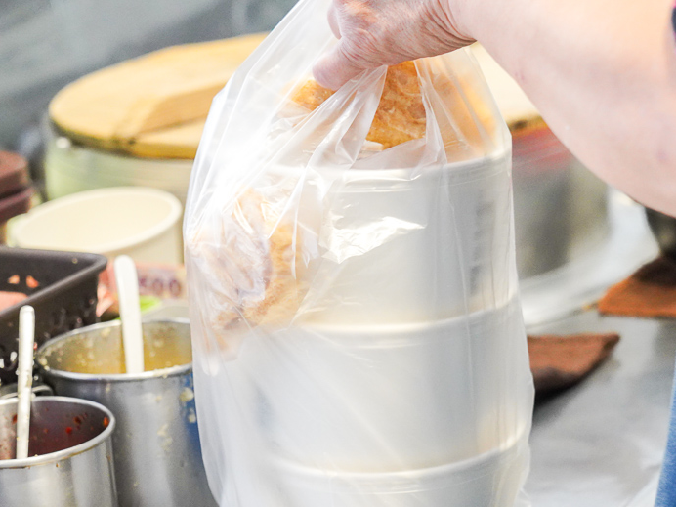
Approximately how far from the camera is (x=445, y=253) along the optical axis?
2.26ft

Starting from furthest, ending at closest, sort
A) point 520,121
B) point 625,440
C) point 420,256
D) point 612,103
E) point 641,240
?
point 641,240
point 520,121
point 625,440
point 420,256
point 612,103

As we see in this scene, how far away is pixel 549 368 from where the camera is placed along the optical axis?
45.6 inches

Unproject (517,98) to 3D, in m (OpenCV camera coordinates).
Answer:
(0.23, -0.20, 1.36)

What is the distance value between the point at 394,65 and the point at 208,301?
0.67 ft

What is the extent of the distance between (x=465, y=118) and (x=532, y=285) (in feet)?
2.31

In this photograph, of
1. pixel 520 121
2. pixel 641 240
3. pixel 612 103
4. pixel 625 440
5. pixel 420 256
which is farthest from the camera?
pixel 641 240

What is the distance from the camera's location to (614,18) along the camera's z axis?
46 cm

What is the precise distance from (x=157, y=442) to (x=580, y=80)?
489 millimetres

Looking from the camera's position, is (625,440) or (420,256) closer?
(420,256)

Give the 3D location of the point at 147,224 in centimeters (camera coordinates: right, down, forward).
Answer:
(-25, -4, 136)

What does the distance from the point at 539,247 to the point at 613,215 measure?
0.35m

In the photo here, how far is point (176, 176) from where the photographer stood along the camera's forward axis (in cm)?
137

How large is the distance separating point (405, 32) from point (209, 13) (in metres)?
1.42

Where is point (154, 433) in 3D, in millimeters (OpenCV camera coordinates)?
(-147, 144, 819)

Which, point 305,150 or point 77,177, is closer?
point 305,150

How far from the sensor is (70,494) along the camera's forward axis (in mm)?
718

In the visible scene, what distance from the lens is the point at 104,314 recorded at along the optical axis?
1.07 meters

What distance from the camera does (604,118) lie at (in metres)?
0.47

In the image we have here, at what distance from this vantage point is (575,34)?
47cm

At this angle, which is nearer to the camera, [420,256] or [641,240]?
[420,256]

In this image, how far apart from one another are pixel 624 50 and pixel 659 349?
883mm

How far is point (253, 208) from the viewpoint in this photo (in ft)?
2.25
